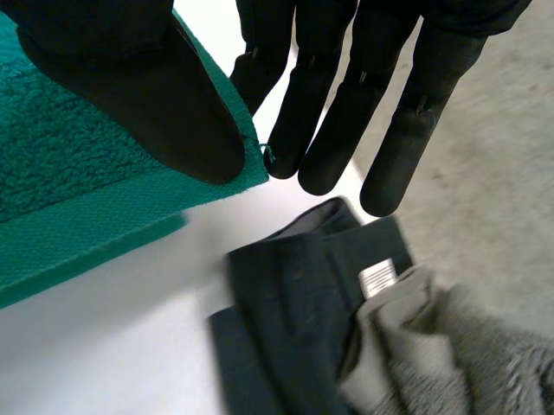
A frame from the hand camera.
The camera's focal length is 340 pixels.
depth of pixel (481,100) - 19 inches
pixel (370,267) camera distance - 11 inches
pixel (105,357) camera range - 6 inches
